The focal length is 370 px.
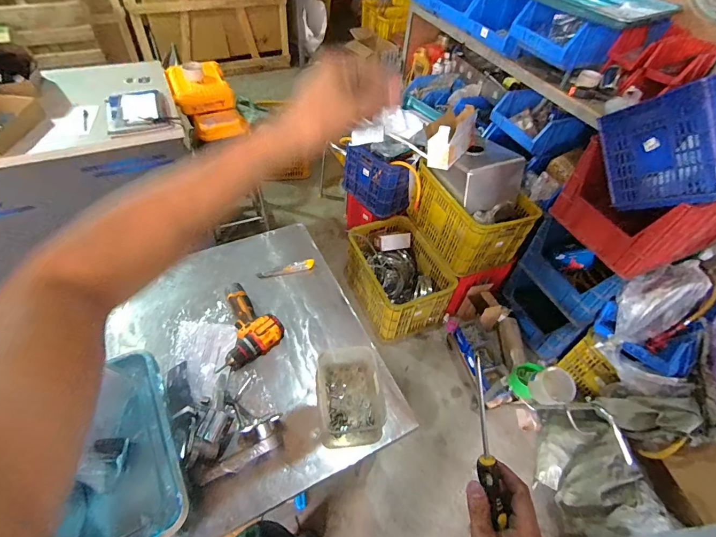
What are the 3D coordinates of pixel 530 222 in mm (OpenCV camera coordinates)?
(761, -206, 1628)

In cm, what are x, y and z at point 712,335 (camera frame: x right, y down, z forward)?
(120.4, 22.6, 125.5)

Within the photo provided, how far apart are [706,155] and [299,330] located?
1203mm

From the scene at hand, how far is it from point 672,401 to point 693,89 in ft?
3.407

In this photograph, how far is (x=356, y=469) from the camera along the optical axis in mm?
1323

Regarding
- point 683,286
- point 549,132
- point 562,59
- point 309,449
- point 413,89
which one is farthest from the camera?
point 413,89

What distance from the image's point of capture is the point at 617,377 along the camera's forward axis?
1442 mm

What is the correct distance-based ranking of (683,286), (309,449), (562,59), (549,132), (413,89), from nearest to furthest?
(309,449) < (683,286) < (562,59) < (549,132) < (413,89)

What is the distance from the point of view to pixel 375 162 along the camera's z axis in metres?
1.736

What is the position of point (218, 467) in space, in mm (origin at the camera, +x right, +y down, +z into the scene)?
(-287, 408, 777)

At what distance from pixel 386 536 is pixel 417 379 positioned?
617 mm

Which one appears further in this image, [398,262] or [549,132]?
[398,262]

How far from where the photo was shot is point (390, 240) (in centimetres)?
195.8

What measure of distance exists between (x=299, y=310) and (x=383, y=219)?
104.9 cm

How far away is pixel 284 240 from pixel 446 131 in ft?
2.444

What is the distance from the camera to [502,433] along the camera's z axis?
1.625 metres

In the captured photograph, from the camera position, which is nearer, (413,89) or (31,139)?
(31,139)

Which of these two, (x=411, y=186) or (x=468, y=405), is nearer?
(x=468, y=405)

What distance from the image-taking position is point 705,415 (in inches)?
50.15

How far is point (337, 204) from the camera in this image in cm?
250.7

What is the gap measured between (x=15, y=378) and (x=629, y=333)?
5.485 ft

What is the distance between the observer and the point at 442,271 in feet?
5.891

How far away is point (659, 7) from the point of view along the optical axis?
4.649 ft
